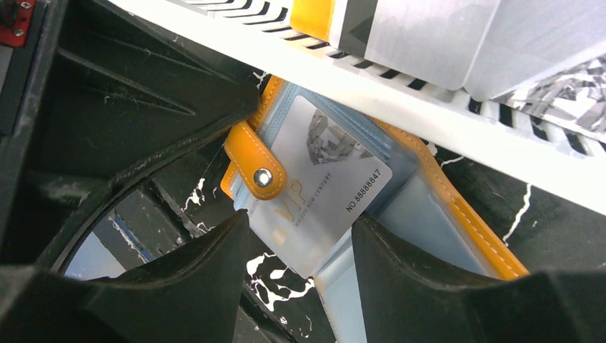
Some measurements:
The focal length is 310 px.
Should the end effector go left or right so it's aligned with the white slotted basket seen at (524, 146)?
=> Pretty sure it's right.
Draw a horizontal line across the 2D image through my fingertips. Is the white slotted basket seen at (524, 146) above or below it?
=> The white slotted basket seen at (524, 146) appears above the fingertips in the 2D image.
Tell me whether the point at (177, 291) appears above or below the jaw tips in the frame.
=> In the frame, the point at (177, 291) is below the jaw tips.
